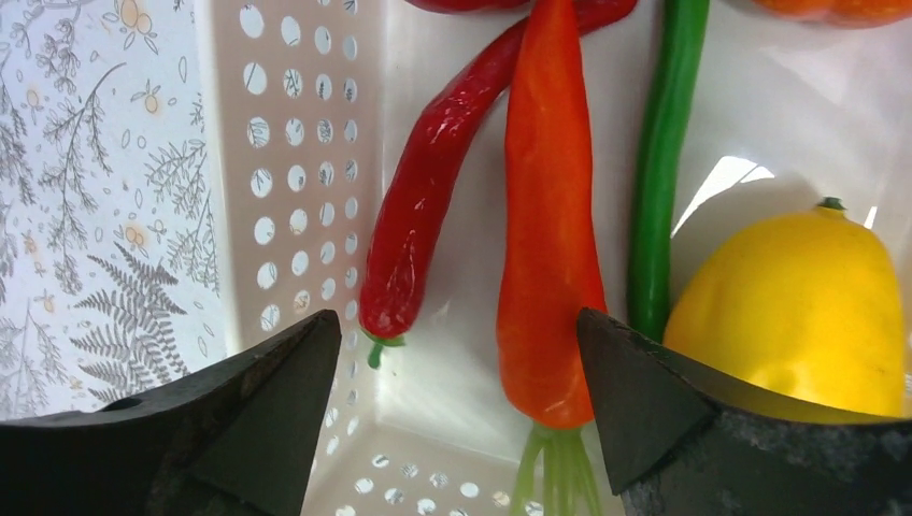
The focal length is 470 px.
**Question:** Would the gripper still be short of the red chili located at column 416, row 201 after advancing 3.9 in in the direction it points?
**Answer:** no

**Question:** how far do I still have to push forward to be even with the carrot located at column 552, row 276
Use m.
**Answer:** roughly 0.009 m

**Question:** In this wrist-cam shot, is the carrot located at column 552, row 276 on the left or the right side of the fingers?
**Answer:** right

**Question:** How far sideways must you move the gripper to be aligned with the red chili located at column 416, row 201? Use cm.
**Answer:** left: 1.5 cm

